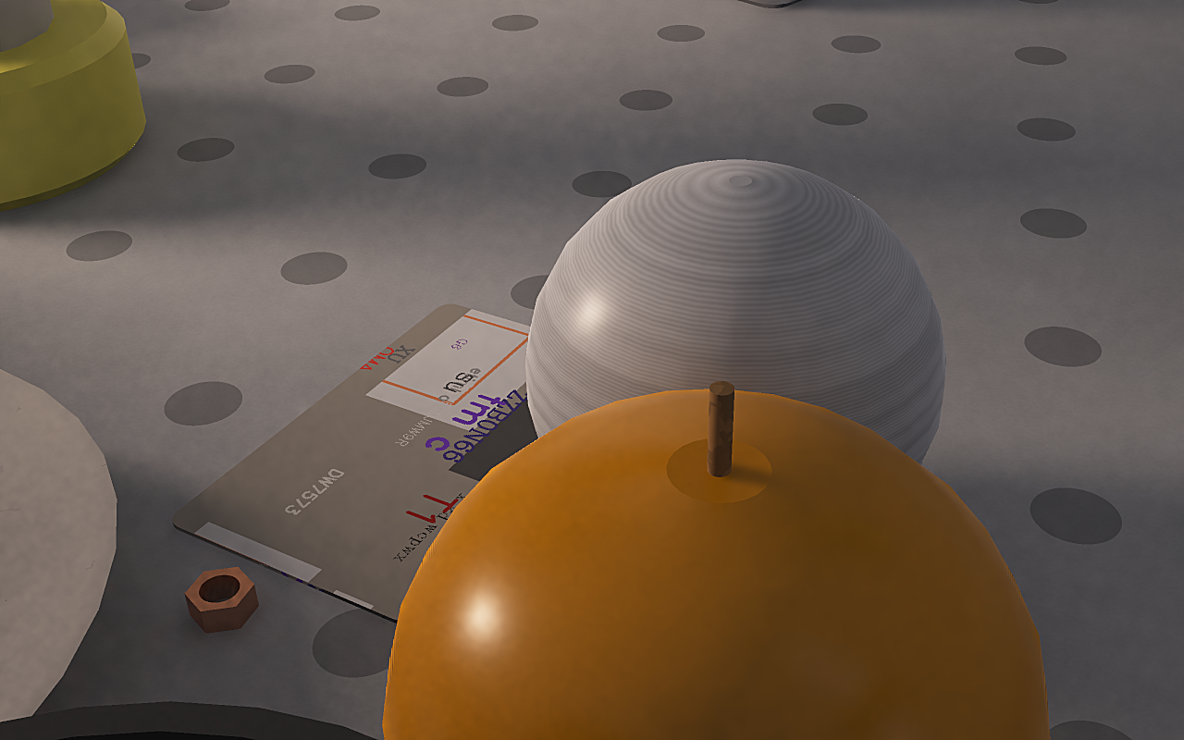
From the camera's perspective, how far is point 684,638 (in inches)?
5.03

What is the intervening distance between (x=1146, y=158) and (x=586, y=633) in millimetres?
283

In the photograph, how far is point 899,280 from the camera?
20.1 centimetres

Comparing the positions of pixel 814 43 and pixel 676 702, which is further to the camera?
pixel 814 43

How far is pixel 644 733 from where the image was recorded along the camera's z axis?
0.125m

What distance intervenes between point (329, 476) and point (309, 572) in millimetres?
26

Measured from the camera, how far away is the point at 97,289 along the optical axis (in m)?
0.315

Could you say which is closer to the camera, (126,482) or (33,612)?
(33,612)

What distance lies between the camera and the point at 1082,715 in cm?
20.3

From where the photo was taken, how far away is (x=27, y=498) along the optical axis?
23.0 cm

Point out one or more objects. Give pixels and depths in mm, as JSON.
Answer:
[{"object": "card", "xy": [377, 462], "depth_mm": 257}]

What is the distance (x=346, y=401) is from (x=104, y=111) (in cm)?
13.5

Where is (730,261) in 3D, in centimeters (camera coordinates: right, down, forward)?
(1.9, -1.5, 19.2)

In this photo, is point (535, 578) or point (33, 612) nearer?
point (535, 578)

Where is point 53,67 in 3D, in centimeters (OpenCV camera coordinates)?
(-13.3, -7.5, 34.0)

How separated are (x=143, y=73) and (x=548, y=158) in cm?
14.4

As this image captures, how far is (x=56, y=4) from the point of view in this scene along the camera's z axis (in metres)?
0.375

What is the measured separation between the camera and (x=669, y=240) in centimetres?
19.6
